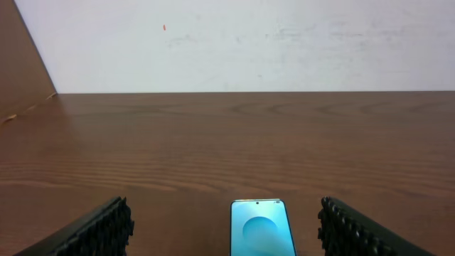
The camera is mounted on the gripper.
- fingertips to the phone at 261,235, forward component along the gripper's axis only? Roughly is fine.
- around 11cm
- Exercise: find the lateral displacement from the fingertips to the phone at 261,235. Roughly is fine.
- 4cm right
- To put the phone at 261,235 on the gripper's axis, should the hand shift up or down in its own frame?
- down
